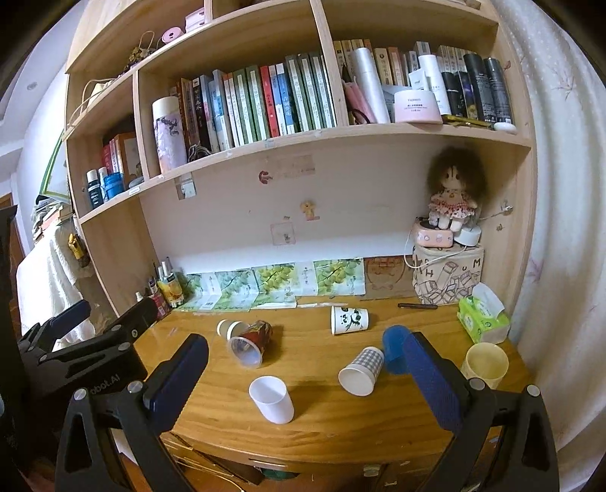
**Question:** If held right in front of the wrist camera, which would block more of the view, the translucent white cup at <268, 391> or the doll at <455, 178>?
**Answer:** The doll

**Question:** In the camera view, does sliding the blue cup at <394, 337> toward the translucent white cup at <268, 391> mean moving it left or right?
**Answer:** Left

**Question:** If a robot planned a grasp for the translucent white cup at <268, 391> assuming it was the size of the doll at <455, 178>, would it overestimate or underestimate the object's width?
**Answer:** Overestimate

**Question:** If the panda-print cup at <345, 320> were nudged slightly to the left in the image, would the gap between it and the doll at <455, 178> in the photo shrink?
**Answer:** No

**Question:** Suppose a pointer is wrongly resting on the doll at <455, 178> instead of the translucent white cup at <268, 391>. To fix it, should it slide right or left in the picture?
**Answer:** Left

